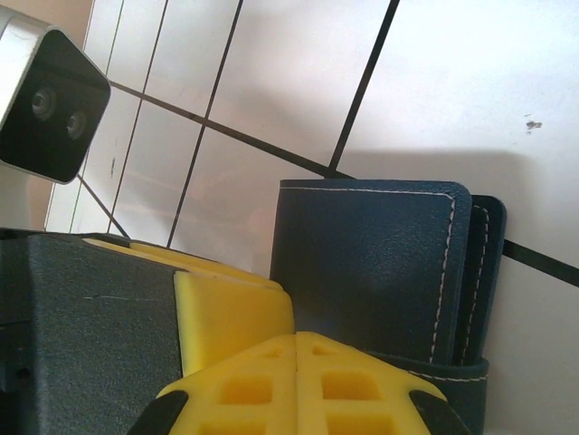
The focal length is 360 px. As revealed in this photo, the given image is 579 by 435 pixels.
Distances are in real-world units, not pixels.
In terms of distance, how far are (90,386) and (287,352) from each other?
0.044m

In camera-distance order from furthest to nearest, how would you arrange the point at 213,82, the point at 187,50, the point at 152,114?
the point at 152,114
the point at 187,50
the point at 213,82

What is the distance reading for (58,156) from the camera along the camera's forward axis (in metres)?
0.119

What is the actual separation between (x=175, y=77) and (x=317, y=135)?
0.455 feet

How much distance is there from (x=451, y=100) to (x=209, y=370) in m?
0.099

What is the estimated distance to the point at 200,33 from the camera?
217 mm

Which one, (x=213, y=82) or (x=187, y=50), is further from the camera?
(x=187, y=50)

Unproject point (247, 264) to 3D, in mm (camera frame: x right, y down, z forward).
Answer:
(-19, 20, 165)

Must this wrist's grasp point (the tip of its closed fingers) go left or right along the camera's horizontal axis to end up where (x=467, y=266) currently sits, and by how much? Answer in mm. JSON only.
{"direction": "right", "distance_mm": 43}

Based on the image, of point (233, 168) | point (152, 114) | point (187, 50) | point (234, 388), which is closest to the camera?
point (234, 388)

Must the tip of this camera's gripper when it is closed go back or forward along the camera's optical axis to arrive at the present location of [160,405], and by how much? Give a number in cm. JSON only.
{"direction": "back", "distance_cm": 3.3}

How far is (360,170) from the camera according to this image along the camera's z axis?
0.417 feet

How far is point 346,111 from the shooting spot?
0.134 metres

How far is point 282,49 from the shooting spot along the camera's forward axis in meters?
0.162

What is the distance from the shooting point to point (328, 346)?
0.266ft

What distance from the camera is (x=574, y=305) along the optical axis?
0.082 m

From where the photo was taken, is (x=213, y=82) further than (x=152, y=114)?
No

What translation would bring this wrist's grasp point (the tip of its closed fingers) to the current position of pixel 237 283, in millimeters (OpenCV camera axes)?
(-16, -18, 1)

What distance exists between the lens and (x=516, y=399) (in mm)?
89

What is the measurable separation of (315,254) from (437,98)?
0.204 feet

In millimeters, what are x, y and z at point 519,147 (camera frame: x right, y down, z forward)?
(61, -19, 93)

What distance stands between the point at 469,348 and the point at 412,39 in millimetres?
96

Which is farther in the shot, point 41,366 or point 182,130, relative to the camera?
point 182,130

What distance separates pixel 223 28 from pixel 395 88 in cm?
12.4

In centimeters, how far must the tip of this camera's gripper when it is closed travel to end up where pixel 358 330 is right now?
2.0

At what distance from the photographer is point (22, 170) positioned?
10.8 cm

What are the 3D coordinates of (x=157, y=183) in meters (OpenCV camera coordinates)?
(-0.087, -0.025, 0.237)
